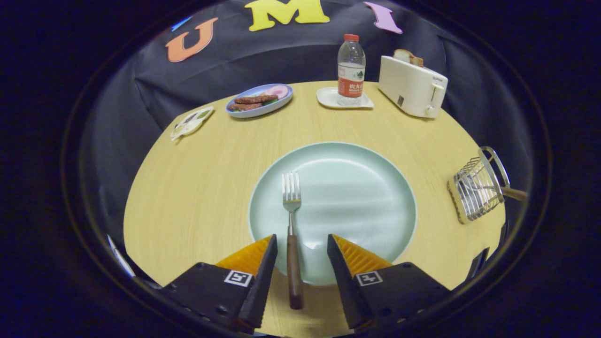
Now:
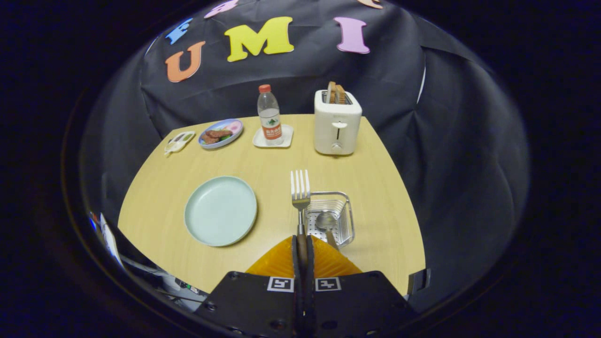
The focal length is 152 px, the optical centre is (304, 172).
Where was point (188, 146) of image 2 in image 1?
[207, 123]
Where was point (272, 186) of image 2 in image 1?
[393, 153]
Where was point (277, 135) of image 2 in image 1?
[359, 93]
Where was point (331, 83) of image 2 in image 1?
[400, 51]
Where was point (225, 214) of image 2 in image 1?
[349, 211]
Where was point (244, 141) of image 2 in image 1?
[303, 104]
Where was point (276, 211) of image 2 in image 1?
[419, 185]
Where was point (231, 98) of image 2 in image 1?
[256, 68]
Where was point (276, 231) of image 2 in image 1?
[431, 212]
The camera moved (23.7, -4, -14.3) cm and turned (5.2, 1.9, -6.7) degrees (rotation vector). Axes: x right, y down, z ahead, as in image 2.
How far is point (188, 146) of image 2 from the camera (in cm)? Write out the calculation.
In image 1: (207, 123)
Lens distortion: too large to triangulate
Depth by eye ≈ 53.4 cm
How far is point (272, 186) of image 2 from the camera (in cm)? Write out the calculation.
In image 1: (393, 153)
Lens distortion: too large to triangulate
Depth by eye ≈ 38.7 cm
